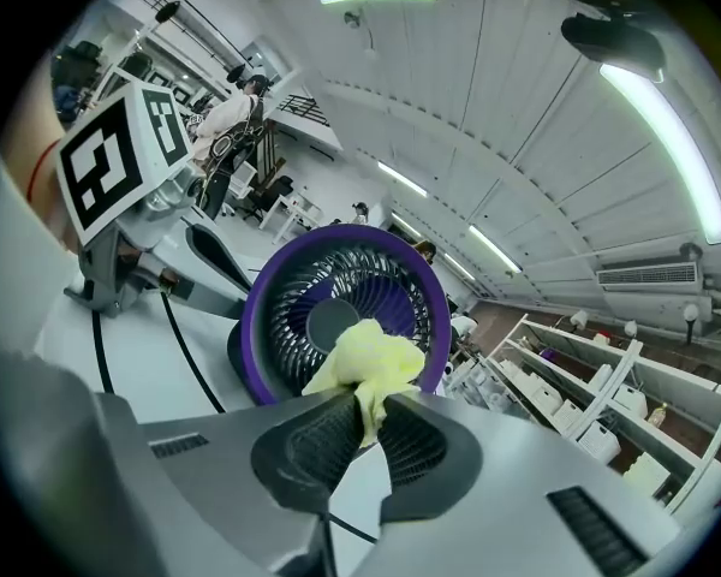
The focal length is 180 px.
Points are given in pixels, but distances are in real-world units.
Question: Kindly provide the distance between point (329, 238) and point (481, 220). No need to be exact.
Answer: Approximately 13 feet

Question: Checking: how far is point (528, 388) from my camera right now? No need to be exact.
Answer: Approximately 5 feet

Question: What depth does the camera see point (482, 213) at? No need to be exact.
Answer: Approximately 9 feet

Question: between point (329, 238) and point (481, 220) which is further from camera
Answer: Point (481, 220)

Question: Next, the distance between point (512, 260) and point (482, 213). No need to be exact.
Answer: Approximately 3 feet

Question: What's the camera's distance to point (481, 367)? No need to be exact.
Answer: Approximately 8 feet

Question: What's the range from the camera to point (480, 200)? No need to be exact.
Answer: Approximately 9 feet

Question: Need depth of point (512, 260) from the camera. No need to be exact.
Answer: Approximately 8 feet

